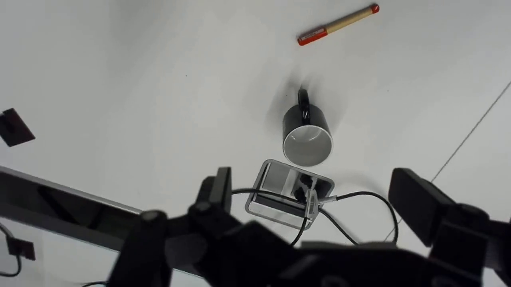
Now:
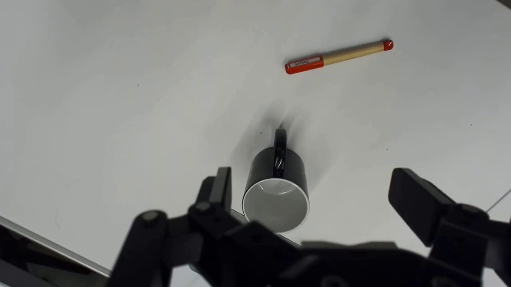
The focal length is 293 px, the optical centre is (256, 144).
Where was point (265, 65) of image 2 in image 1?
[282, 42]
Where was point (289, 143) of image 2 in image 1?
[310, 99]
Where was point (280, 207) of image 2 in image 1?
[311, 149]
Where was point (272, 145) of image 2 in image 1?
[297, 103]
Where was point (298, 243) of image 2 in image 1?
[328, 177]
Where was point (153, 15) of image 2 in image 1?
[190, 19]
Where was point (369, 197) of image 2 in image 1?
[379, 131]
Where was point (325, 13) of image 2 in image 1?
out of view
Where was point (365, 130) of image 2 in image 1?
[368, 79]
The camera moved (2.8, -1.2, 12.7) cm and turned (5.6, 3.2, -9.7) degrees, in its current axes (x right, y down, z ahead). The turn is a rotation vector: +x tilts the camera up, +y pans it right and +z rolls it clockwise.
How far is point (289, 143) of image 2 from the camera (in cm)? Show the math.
In image 1: (310, 99)
Lens distortion: small
Without the rotation = (310, 99) rotated by (-5.6, -3.2, 9.7) degrees = (297, 136)
Shift in x = 297 - 289 = 8 px, too small to triangulate
Depth: about 42.5 cm
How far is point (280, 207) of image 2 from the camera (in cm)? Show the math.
In image 1: (311, 149)
Lens distortion: small
Without the rotation = (311, 149) rotated by (-5.6, -3.2, 9.7) degrees = (291, 185)
Shift in y = 185 - 207 = -22 px
Pixels from centre = 185 - 144 = 41 px
Depth = (focal length * move down - pixels from centre * move ahead) / shift = (293 * (-1.2) - 41 * 12.7) / (-22) = (-351.6 - 520.7) / (-22) = -872.3 / (-22) = 39.6 cm
